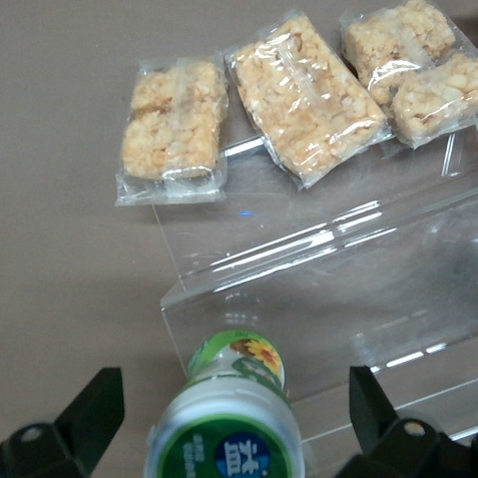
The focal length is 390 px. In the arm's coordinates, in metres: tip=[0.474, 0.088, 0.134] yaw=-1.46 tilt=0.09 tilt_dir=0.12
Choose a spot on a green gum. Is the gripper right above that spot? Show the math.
Green gum: pixel (224, 424)
Going straight down, the gripper lands at: (239, 370)
Offset right in the picture ≈ -0.003 m
Offset up in the picture ≈ -0.007 m
Picture right, in the arm's axes = (cos(yaw), sin(yaw)) = (cos(-1.46), sin(-1.46)) = (0.111, -0.994)
Picture up, in the arm's axes = (-sin(yaw), cos(yaw)) = (0.994, 0.111)
Move = offset right · picture right + offset up · picture up = -0.003 · (0.111, -0.994) + (-0.007) · (0.994, 0.111) = (-0.007, 0.002) m
New position = tip + move = (0.474, 0.088) + (-0.007, 0.002) = (0.467, 0.090) m
Length of the move = √((-0.007)² + 0.002²) = 0.007 m
Lined up (within 0.02 m)? 0.007 < 0.02, so yes
